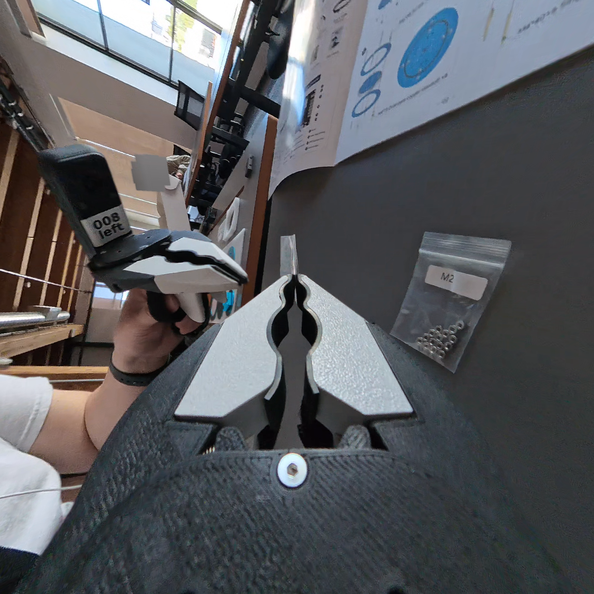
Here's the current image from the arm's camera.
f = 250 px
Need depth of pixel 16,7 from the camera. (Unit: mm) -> 2844 mm
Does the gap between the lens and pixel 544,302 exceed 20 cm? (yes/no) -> no
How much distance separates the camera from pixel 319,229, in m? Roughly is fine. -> 0.24 m
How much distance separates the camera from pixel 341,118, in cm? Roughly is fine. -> 23 cm
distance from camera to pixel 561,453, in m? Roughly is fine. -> 0.08 m
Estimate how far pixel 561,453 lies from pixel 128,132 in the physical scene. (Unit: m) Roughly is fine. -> 6.53 m
